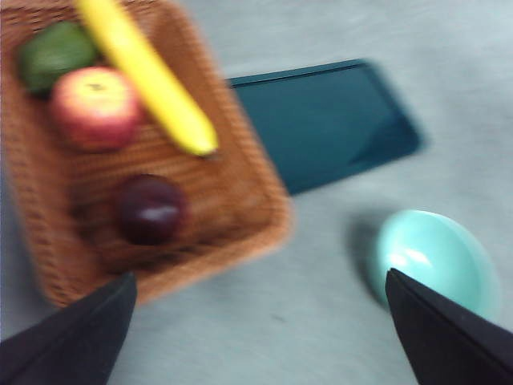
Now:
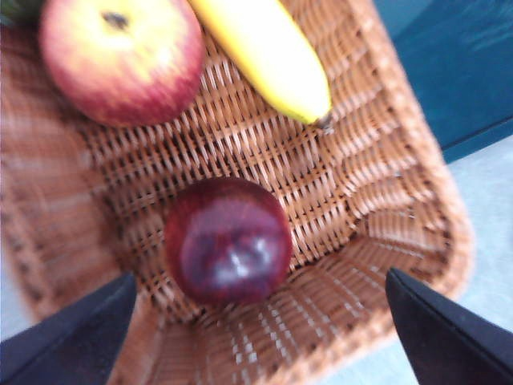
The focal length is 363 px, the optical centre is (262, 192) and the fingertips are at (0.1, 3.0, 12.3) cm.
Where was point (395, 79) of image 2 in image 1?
[241, 132]
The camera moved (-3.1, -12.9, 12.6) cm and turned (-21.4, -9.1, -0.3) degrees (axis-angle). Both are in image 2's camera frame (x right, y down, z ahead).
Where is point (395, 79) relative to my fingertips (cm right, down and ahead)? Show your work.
Match in image 1: (241, 132)
Lens distortion: small
Without the rotation = (241, 132) rotated by (21.4, 9.1, 0.3) degrees = (301, -25)
Shift in y = -25 - 79 = -104 px
Pixels from centre = -25 - 192 = -217 px
Depth = (focal length * move down - pixels from centre * move ahead) / shift = (363 * (-12.9) - (-217) * 12.6) / (-104) = (-4682.7 - (-2734.2)) / (-104) = -1948.5 / (-104) = 18.7 cm
Right of the camera = (x - centre x) * depth / focal length = (395 - 262) * 18.7 / 363 = 6.9 cm
Down from the camera = (y - centre y) * depth / focal length = (79 - 192) * 18.7 / 363 = -5.8 cm
From the fingertips = (right, down, depth) - fingertips = (6.9, -5.8, 18.7) - (0.1, 3.0, 12.3) = (6.8, -8.8, 6.4) cm
Between the fingers? no
